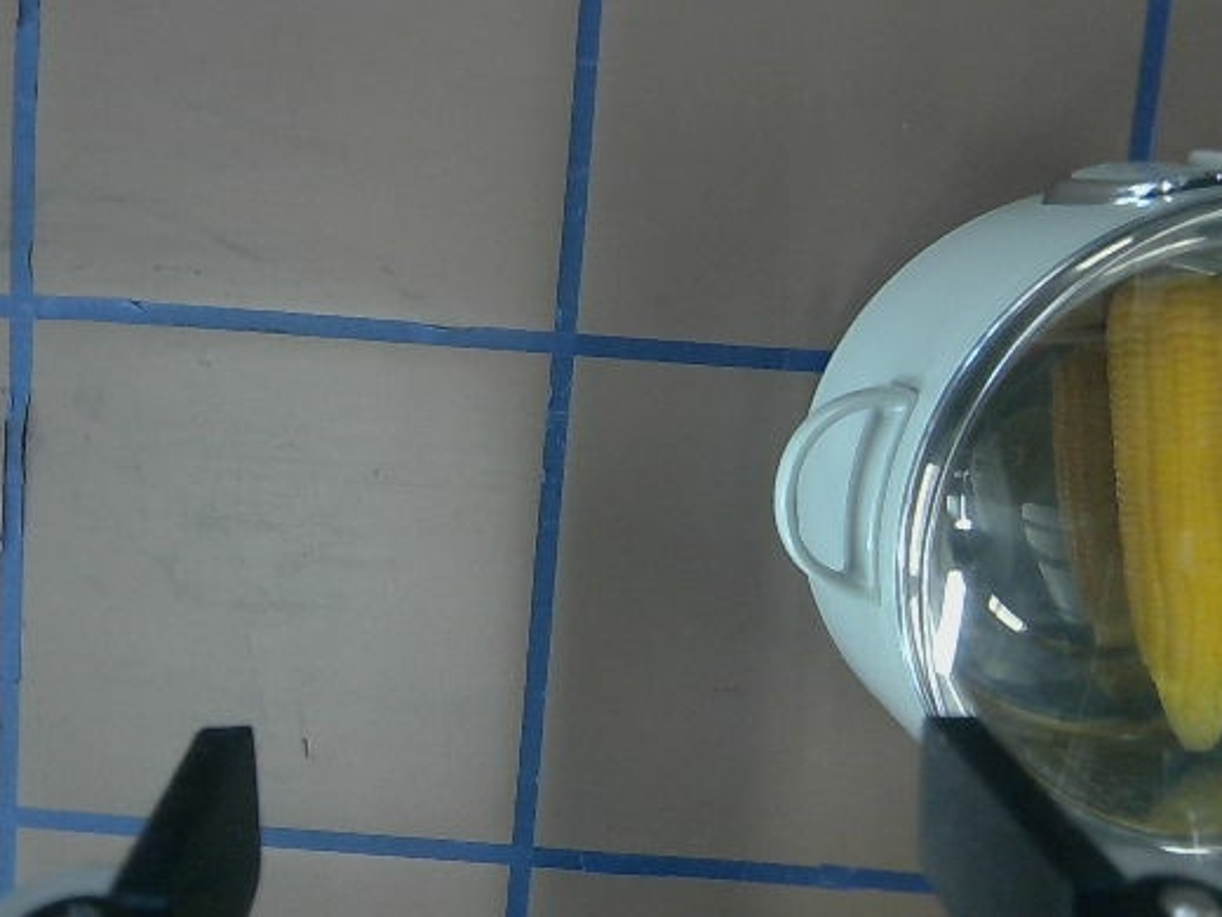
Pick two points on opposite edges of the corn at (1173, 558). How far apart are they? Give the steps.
True size ≈ 17.6 cm
Endpoints: (1173, 276), (1173, 730)
Size in pixels = 730 − 276 = 454 px
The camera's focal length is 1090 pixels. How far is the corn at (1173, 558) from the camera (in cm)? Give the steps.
Depth = focal length × true size / size in pixels = 1090 × 17.6 / 454 = 42.3 cm
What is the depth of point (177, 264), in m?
0.478
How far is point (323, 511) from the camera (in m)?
0.487
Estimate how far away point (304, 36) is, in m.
0.468
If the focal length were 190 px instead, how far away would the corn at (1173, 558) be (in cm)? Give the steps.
Depth = focal length × true size / size in pixels = 190 × 17.6 / 454 = 7.4 cm
